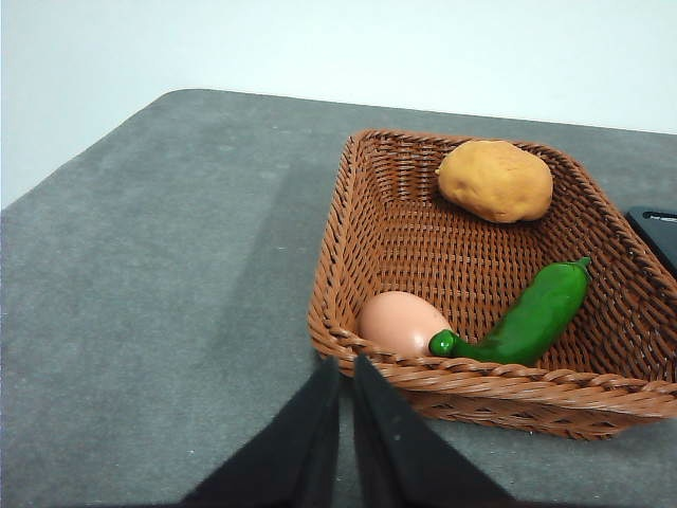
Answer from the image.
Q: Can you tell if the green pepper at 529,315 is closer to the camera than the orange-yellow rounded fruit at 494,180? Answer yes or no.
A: yes
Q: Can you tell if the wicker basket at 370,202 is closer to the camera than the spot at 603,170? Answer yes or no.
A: yes
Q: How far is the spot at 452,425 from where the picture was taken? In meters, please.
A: approx. 0.250m
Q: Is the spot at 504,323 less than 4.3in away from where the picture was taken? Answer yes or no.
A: no
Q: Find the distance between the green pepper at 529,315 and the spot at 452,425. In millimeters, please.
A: approx. 76mm
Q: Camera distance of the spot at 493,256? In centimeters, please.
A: approx. 37.2cm
